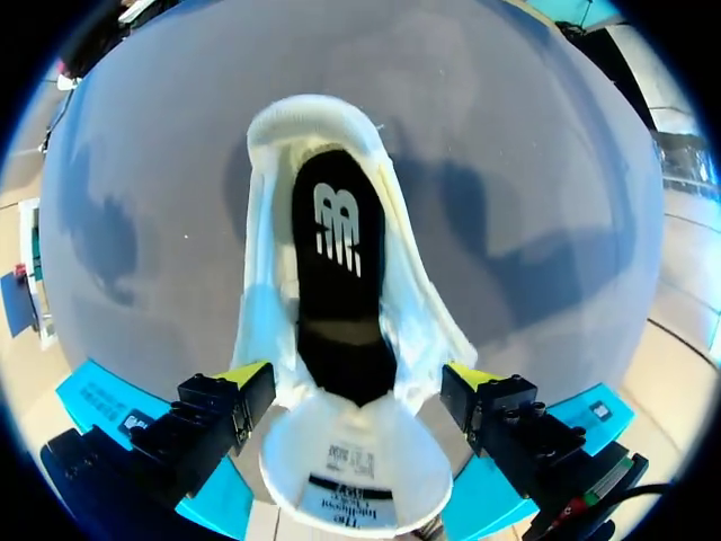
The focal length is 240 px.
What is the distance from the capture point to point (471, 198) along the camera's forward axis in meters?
0.18

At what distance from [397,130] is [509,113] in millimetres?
126

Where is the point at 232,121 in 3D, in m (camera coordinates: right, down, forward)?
(-0.111, -0.137, 0.156)

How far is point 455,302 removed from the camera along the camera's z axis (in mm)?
205

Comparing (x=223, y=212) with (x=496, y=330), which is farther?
(x=496, y=330)

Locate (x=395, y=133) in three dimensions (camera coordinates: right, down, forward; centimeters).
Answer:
(3.0, -11.5, 16.7)

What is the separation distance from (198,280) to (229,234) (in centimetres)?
5.8

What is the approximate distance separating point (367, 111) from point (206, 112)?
15.3cm

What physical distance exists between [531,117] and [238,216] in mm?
307

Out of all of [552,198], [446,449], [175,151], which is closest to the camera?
[175,151]

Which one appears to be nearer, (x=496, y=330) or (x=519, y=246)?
(x=519, y=246)

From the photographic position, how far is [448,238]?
0.19 metres

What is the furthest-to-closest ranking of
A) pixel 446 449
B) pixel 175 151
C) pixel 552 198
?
pixel 446 449
pixel 552 198
pixel 175 151

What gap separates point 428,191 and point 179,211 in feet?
0.75

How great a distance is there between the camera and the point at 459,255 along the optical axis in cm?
19.4

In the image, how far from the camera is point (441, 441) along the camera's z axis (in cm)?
25.9

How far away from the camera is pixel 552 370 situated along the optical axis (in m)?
0.24

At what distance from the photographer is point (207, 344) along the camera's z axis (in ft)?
0.69

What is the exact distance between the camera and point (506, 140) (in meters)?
0.17

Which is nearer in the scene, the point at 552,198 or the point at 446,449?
the point at 552,198

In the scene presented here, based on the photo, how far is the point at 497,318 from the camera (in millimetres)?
211

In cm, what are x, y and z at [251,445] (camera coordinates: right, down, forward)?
(-15.4, 24.5, 25.4)

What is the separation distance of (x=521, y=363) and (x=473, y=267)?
6.07 inches
